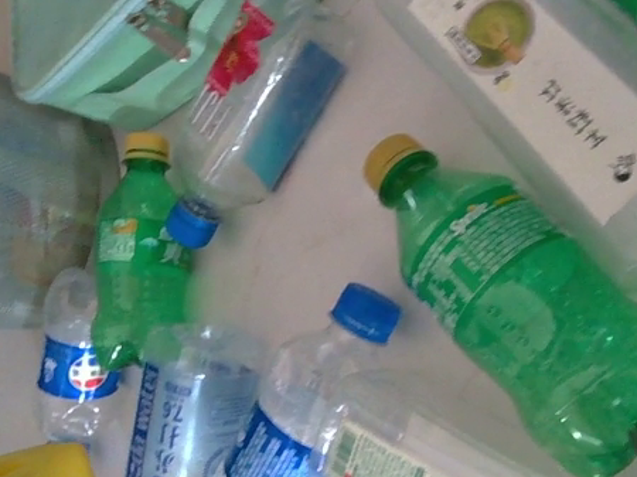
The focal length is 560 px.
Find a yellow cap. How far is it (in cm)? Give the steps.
Pixel: (394, 157)
Opposite edges: (367, 178), (410, 136)
Span in pixels = sqrt((410 - 367)**2 + (178 - 136)**2) = 60 px
Real span ~ 2.7 cm
Distance from the camera = focal length * real span / span in pixels = 560 * 2.7 / 60 = 25.2 cm
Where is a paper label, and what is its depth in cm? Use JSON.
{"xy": [547, 119], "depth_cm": 18.7}
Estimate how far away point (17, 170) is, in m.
0.397
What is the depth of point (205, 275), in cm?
38.6
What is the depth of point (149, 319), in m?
0.355
